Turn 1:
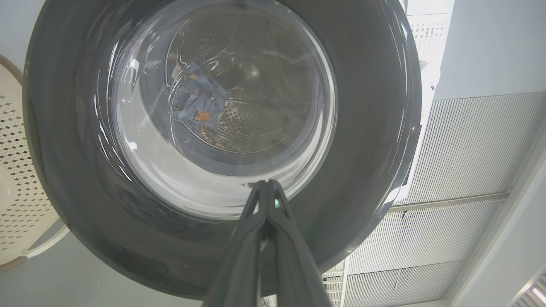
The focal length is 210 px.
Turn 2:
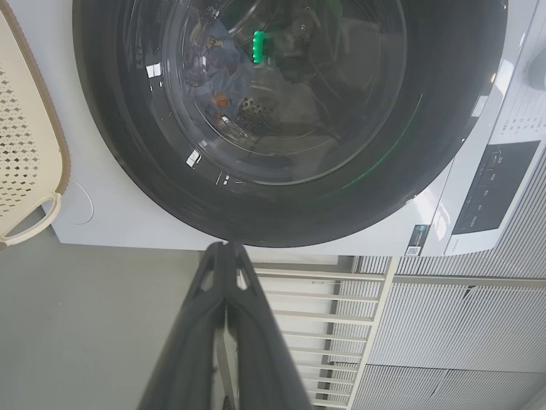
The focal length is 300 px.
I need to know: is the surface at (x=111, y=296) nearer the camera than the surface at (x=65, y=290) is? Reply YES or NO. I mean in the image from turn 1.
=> NO
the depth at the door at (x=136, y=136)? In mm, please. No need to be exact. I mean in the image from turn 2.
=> Looks like 365 mm.
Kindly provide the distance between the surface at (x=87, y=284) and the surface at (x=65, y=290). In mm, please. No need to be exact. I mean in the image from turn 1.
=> About 60 mm.
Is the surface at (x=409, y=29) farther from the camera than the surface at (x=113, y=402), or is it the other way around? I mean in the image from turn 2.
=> The surface at (x=113, y=402) lies farther out.
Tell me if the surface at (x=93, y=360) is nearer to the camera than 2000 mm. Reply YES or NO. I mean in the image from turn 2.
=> YES
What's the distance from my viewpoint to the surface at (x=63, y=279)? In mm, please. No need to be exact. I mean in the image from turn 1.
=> I'd say 435 mm.
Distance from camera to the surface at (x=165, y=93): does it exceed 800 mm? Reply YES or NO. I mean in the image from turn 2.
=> NO
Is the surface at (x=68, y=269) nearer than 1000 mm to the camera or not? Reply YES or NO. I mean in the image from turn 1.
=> YES
